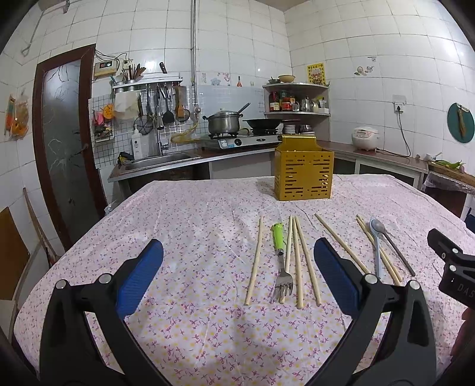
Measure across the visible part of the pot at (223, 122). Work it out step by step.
True span ≈ 17.9 cm
Opposite edges: (226, 110), (233, 133)
Span in the image = √((233 - 226)² + (133 - 110)²) = 24 px
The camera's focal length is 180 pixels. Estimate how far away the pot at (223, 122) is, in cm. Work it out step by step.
Distance = focal length · true span / span in the image = 180 · 17.9 / 24 = 134.2 cm
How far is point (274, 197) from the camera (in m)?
0.498
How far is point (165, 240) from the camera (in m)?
0.323
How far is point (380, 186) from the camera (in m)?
0.525
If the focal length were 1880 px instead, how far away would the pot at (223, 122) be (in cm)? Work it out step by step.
Distance = focal length · true span / span in the image = 1880 · 17.9 / 24 = 1402.2 cm
